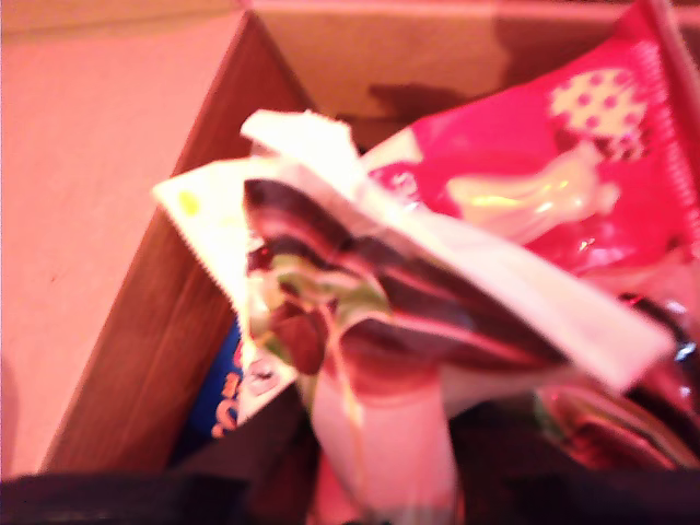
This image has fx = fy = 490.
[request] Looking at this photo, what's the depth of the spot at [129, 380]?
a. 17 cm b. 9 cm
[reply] a. 17 cm
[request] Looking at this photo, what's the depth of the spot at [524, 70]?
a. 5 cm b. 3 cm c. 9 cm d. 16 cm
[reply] d. 16 cm
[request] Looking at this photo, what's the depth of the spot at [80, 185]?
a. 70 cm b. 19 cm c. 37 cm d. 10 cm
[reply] b. 19 cm
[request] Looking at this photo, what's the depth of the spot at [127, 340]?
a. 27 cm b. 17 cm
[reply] b. 17 cm
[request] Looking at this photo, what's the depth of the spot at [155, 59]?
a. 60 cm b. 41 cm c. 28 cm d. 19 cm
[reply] d. 19 cm
